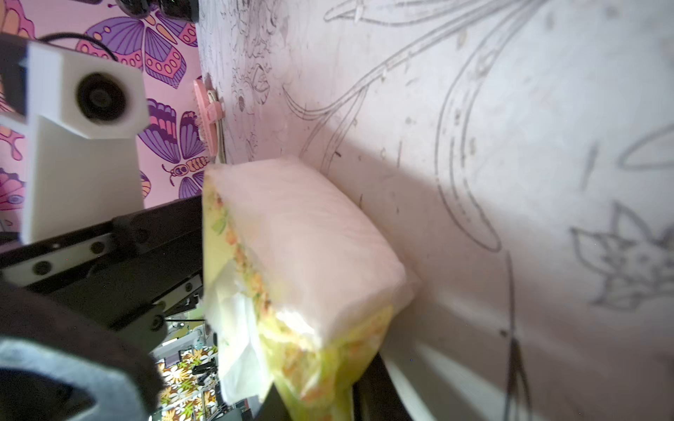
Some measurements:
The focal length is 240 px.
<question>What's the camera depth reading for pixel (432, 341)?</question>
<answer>0.077m.</answer>
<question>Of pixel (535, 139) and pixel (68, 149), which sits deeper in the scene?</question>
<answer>Pixel (68, 149).</answer>
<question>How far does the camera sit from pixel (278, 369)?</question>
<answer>0.065m.</answer>
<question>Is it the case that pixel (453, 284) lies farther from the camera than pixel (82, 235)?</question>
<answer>No.</answer>
